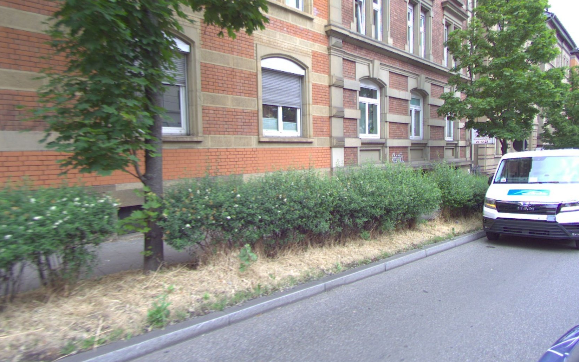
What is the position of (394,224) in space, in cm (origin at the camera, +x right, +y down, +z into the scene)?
(233, 93, 788)

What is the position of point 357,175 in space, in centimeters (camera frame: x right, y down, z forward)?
(130, -10, 673)

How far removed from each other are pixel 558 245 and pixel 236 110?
8.01 m

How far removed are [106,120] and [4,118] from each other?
3.00 meters

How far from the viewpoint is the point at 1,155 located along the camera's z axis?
5207 millimetres

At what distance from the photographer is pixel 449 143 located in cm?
1789

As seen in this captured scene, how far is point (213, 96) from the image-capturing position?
25.9 feet

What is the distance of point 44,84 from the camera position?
3.34 m

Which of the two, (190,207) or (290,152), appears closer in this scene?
(190,207)

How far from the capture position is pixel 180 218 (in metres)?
3.98

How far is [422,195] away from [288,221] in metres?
4.03

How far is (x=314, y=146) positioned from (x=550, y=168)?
6.34m

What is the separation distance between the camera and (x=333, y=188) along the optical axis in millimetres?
5779

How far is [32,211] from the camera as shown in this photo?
295cm

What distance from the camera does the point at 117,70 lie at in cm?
349

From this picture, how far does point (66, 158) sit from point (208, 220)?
1.59 metres

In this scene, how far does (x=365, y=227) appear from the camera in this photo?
278 inches

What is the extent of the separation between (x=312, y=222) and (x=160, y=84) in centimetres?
292

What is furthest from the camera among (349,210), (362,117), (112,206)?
(362,117)

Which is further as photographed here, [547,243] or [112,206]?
[547,243]

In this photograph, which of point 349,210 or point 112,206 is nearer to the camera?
point 112,206

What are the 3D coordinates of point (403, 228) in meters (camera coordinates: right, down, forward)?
(2.61, 1.05, 8.09)

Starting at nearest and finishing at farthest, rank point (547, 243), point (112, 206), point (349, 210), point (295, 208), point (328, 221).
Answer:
1. point (112, 206)
2. point (295, 208)
3. point (328, 221)
4. point (349, 210)
5. point (547, 243)
